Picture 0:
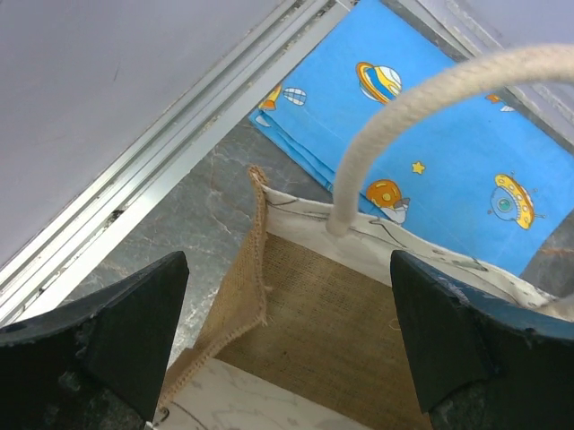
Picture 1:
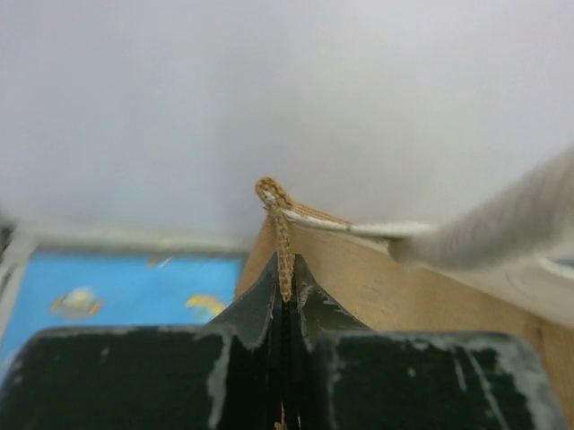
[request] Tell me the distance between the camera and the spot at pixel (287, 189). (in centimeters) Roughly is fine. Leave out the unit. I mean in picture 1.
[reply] 46
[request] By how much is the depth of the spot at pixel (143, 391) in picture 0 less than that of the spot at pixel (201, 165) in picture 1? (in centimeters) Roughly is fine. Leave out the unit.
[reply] 31
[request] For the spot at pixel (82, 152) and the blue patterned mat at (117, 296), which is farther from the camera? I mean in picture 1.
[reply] blue patterned mat at (117, 296)
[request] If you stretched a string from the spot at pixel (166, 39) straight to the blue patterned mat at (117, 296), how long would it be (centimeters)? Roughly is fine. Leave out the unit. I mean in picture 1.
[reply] 35
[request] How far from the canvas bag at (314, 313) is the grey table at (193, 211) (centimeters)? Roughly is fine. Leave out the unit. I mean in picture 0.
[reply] 14
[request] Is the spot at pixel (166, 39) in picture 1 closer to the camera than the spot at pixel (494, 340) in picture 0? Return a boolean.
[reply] False
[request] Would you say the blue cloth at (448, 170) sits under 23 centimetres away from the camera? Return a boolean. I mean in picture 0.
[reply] False
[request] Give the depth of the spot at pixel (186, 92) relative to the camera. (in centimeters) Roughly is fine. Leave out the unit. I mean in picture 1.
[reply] 33
